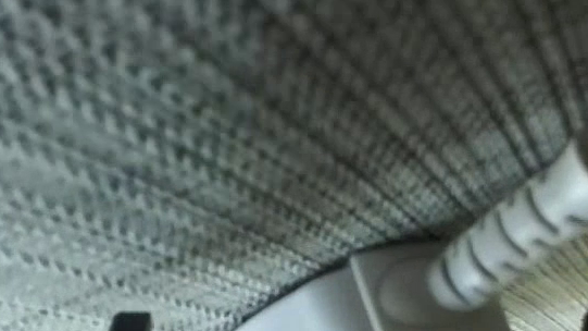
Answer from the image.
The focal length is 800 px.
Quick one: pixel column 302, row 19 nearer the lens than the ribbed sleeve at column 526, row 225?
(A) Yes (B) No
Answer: (A) Yes
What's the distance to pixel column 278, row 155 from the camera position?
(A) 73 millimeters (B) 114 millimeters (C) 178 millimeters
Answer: (B) 114 millimeters
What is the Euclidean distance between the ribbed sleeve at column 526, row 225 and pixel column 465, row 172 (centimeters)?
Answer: 1.3 centimeters
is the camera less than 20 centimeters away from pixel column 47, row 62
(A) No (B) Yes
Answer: (B) Yes
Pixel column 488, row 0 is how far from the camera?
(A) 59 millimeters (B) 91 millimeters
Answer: (B) 91 millimeters
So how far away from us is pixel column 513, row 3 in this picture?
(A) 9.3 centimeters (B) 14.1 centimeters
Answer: (A) 9.3 centimeters
